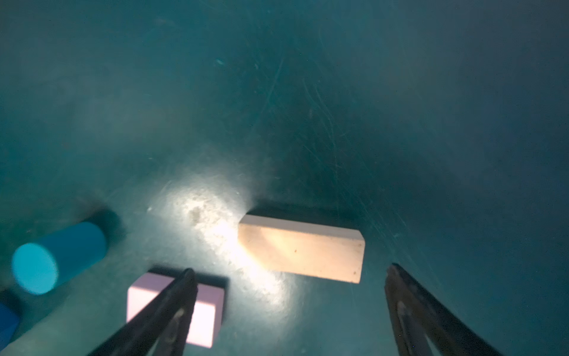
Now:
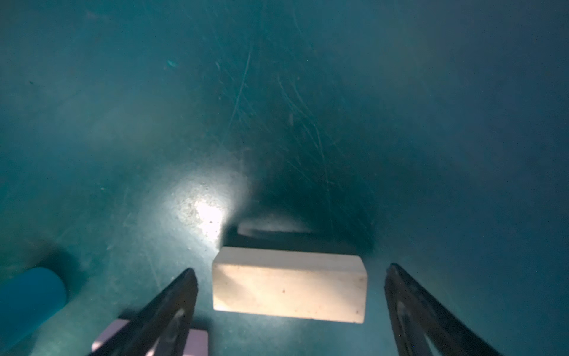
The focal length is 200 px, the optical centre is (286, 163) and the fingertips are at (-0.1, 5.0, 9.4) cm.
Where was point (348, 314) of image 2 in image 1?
[347, 274]
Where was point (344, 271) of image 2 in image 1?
[346, 237]
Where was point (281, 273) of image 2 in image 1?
[294, 235]
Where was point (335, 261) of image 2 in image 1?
[339, 231]
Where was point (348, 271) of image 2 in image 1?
[350, 238]
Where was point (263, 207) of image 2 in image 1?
[282, 183]
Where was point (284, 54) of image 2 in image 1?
[309, 62]
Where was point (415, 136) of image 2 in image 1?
[409, 133]
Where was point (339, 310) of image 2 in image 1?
[340, 270]
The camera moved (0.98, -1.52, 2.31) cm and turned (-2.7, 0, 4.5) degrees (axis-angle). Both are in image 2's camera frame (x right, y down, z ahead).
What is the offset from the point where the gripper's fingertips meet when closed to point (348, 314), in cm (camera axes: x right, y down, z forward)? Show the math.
In image 1: (347, 274)
Lens distortion: small
Without the rotation = (347, 274) rotated by (2.7, 0, -4.5) degrees = (353, 257)
Parallax in y = 257 − 314 = -57 px
Pixels from centre = 257 − 163 = 94 px
Depth = (focal length × move down − pixels from centre × move ahead) ÷ parallax = (200 × (-1.52) − 94 × 2.31) ÷ (-57) = (-304 − 217.14) ÷ (-57) = -521.14 ÷ (-57) = 9.1 cm
Right of the camera ≈ 2.8 cm
Down from the camera ≈ 6.5 cm
From the fingertips = (right, down, depth) − fingertips = (2.8, 6.5, 9.1) − (-0.1, 5.0, 9.4) = (2.9, 1.5, -0.3) cm
Is that point where the fingertips would close? maybe
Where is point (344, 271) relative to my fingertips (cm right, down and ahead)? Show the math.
In image 1: (346, 237)
Lens distortion: small
Without the rotation = (346, 237) rotated by (2.7, 0, -4.5) degrees = (350, 222)
Parallax in y = 222 − 271 = -49 px
Pixels from centre = 222 − 163 = 59 px
Depth = (focal length × move down − pixels from centre × move ahead) ÷ parallax = (200 × (-1.52) − 59 × 2.31) ÷ (-49) = (-304 − 136.29) ÷ (-49) = -440.29 ÷ (-49) = 9.0 cm
Right of the camera ≈ 2.6 cm
Down from the camera ≈ 4.5 cm
From the fingertips = (right, down, depth) − fingertips = (2.6, 4.5, 9.0) − (-0.1, 5.0, 9.4) = (2.7, -0.5, -0.4) cm
Is that point where the fingertips would close? maybe
